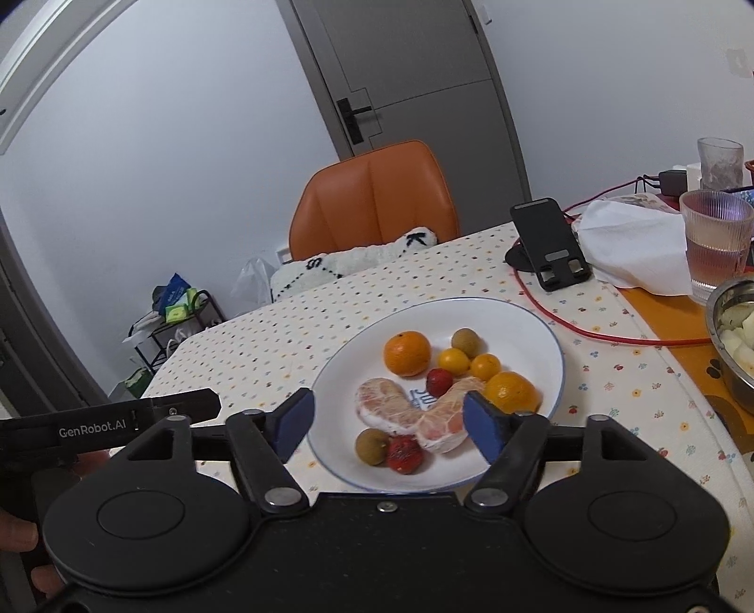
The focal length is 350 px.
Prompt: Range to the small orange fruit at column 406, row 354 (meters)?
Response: 0.302 meters

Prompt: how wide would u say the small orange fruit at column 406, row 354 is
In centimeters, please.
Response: 4.2 centimeters

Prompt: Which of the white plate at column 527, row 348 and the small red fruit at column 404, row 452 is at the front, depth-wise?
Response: the small red fruit

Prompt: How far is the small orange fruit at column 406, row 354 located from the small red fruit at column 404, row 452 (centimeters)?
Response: 9.7 centimeters

